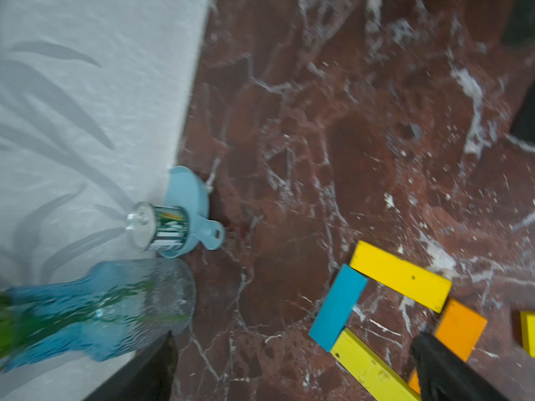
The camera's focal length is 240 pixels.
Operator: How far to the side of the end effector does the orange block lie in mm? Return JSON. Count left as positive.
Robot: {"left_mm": -149}
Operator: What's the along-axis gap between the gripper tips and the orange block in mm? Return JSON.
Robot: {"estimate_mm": 82}
